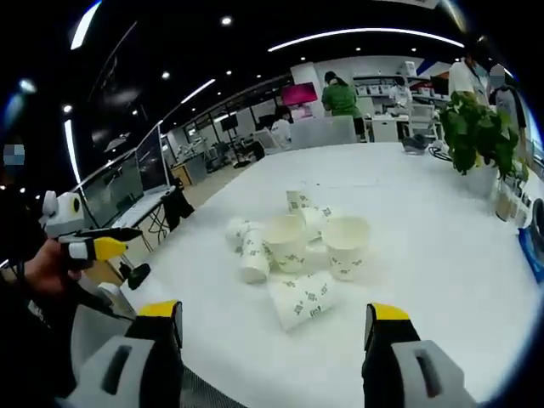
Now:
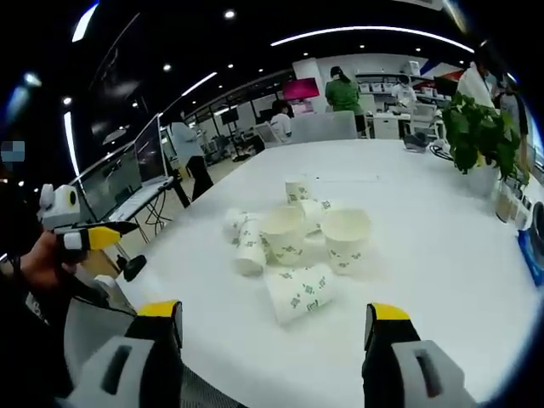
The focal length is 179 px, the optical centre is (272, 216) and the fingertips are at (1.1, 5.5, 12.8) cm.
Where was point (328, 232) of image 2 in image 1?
[329, 241]
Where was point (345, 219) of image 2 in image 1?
[345, 227]
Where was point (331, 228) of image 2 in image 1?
[332, 236]
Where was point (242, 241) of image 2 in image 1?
[245, 250]
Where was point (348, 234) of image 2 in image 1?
[349, 242]
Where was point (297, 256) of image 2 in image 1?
[299, 264]
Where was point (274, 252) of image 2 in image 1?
[277, 260]
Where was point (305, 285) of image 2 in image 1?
[308, 292]
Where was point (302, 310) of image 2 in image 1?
[305, 316]
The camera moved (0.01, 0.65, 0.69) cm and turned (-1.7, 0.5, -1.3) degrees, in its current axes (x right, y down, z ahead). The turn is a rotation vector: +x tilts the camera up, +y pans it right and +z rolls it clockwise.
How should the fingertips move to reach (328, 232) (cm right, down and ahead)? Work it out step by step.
Same point in image 1: (329, 241)
Lens distortion: small
Without the rotation = (329, 241) rotated by (1.7, -0.5, 1.3) degrees = (327, 237)
Shift in y = 237 - 232 = 5 px, too small to triangulate
Estimated depth ≈ 23.3 cm
Right of the camera ≈ 7.7 cm
Down from the camera ≈ 2.1 cm
From the fingertips = (right, down, depth) - fingertips = (7.7, 2.1, 23.3) - (1.1, 5.5, 12.8) = (6.6, -3.4, 10.5) cm
Is that point where the fingertips would close? no
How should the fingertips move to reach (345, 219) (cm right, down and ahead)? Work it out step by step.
Same point in image 1: (345, 227)
Lens distortion: small
Without the rotation = (345, 227) rotated by (1.7, -0.5, 1.3) degrees = (343, 223)
Shift in y = 223 - 219 = 4 px, too small to triangulate
Estimated depth ≈ 24.5 cm
Right of the camera ≈ 10.7 cm
Down from the camera ≈ 0.4 cm
From the fingertips = (right, down, depth) - fingertips = (10.7, 0.4, 24.5) - (1.1, 5.5, 12.8) = (9.6, -5.1, 11.7) cm
Is that point where the fingertips would close? no
